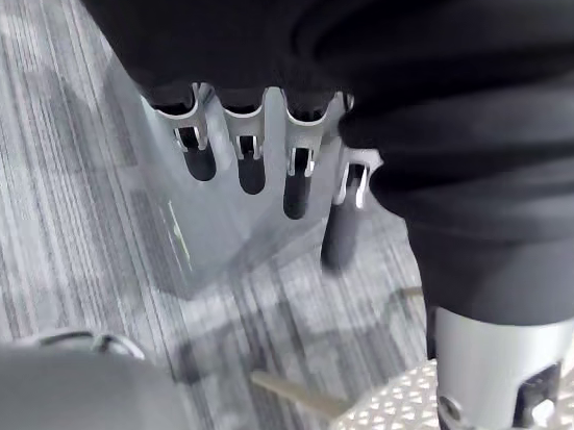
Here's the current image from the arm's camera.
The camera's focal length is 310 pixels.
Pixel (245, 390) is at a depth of 0.527m.
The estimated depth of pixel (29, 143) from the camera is 0.564m.
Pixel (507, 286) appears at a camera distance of 0.054m.
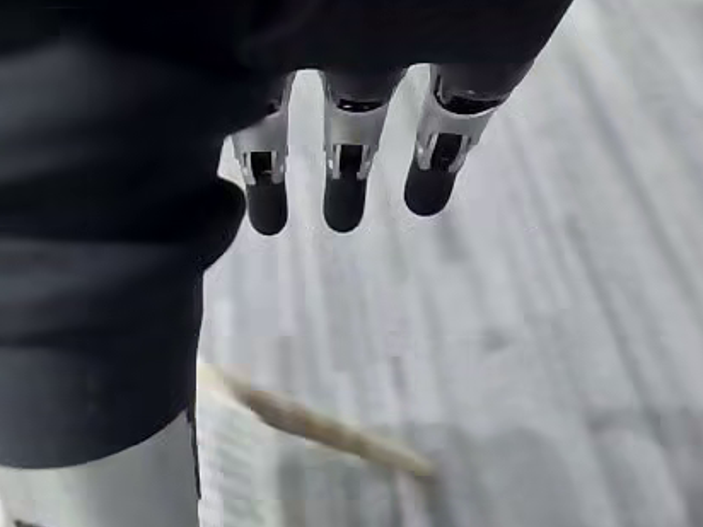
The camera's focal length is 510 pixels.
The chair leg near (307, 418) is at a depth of 0.305m.
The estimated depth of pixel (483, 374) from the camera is 0.582m.
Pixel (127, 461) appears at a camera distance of 0.060m.
